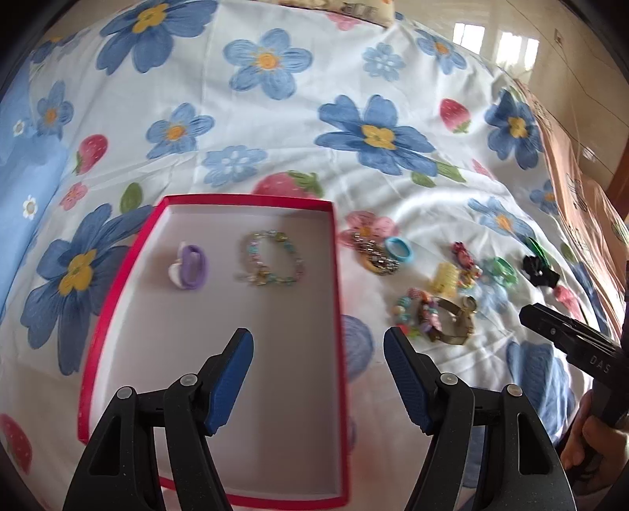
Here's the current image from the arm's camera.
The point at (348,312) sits 8.7 in from the camera.
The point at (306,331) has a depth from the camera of 7.9 in.
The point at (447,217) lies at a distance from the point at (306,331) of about 11.0 in.
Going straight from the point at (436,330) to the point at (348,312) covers 3.4 in.
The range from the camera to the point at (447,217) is 13.0 in.
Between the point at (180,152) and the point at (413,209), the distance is 16.6 in.
